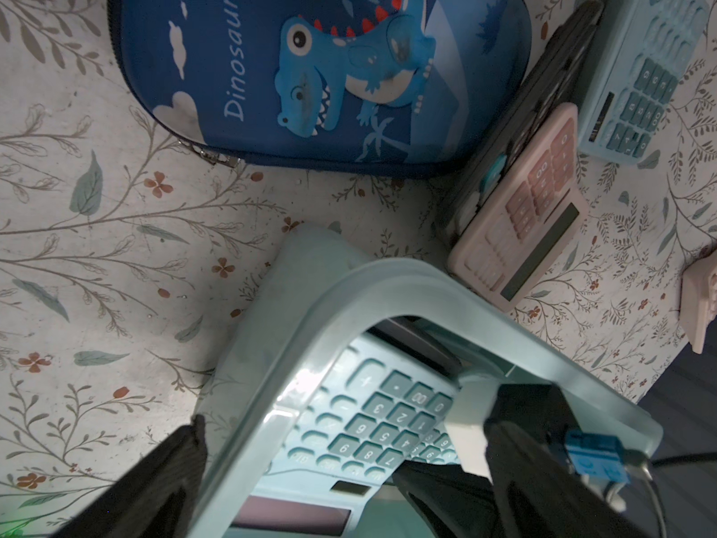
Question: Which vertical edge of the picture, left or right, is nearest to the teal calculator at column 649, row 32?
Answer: right

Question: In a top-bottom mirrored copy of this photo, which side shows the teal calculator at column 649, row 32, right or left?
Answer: right

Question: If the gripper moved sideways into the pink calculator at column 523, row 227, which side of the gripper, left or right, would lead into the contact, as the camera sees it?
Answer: right

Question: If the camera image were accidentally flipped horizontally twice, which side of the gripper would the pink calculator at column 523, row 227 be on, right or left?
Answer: right

